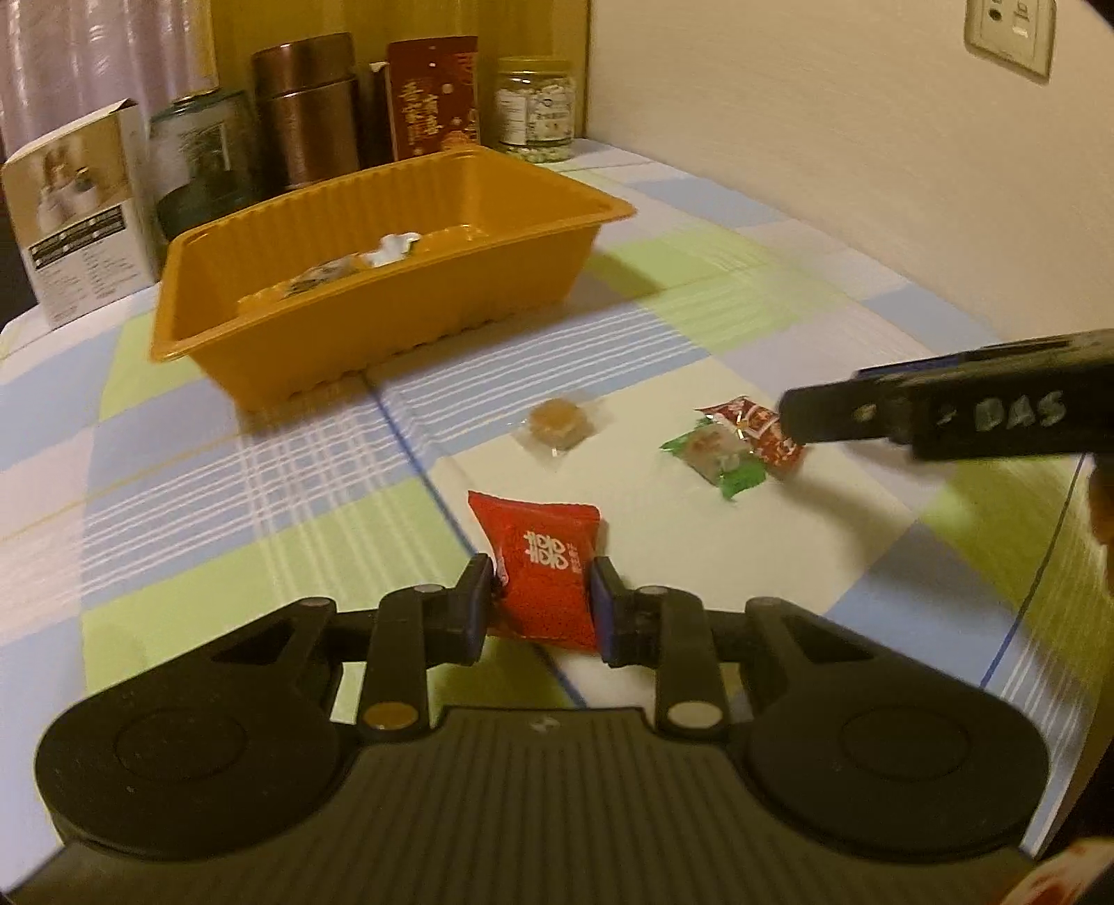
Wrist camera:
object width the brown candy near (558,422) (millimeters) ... 28
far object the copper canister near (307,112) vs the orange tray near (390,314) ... copper canister
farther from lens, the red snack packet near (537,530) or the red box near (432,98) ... red box
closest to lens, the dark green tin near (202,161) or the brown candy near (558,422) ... brown candy
